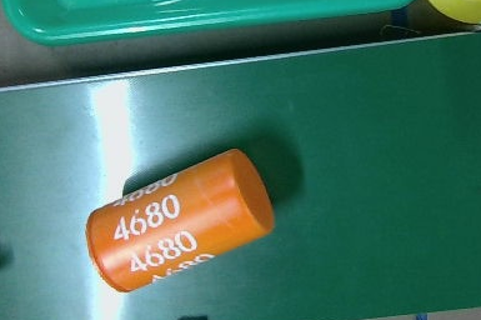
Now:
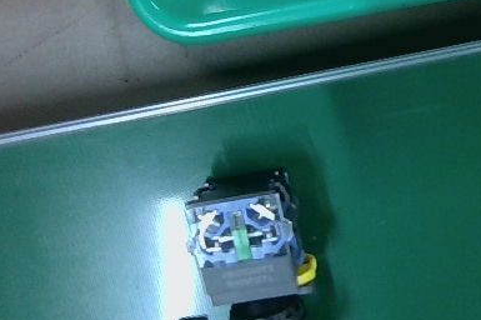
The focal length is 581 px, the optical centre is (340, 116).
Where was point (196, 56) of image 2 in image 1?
[60, 56]
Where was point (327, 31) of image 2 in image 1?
[161, 44]
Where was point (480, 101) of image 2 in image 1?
[235, 99]
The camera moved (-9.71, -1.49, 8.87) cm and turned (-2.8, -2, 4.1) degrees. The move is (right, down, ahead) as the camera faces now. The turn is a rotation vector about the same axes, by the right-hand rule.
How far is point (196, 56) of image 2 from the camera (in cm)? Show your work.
Same point in image 1: (60, 56)
Lens distortion: small
Corrected for the turn = (60, 56) rotated by (2.8, 2, -4.1) degrees = (79, 48)
Parallax in x = 79 - 196 = -117 px
Pixels from centre = 79 - 340 = -261 px
Depth = (focal length · move right - pixels from centre · move ahead) / parallax = (581 · (-9.71) - (-261) · 8.87) / (-117) = (-5641.51 - (-2315.07)) / (-117) = -3326.44 / (-117) = 28.4 cm
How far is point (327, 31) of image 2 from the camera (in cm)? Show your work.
Same point in image 1: (161, 44)
Lens distortion: small
Corrected for the turn = (161, 44) rotated by (2.8, 2, -4.1) degrees = (176, 28)
Parallax in x = 176 - 327 = -151 px
Pixels from centre = 176 - 340 = -164 px
Depth = (focal length · move right - pixels from centre · move ahead) / parallax = (581 · (-9.71) - (-164) · 8.87) / (-151) = (-5641.51 - (-1454.68)) / (-151) = -4186.83 / (-151) = 27.7 cm
